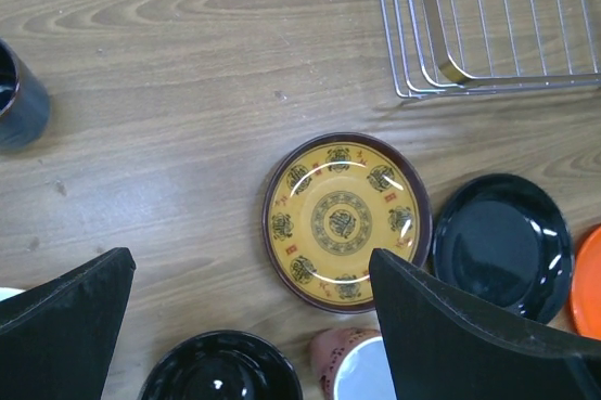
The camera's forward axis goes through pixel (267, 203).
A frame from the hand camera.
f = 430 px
1. Estimate the cup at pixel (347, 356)'s position minus the fingertip point, component-wise along the camera axes x right, y down, z forward, in centimetres.
(5.8, 8.0, 12.4)
